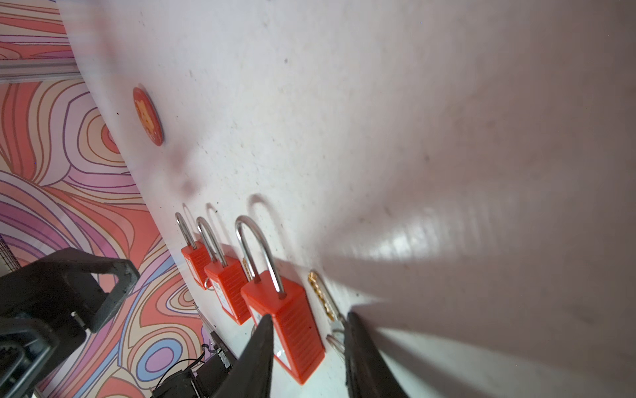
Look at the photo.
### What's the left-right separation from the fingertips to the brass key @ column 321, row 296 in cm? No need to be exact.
right by 1

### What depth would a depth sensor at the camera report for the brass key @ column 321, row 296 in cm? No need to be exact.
10

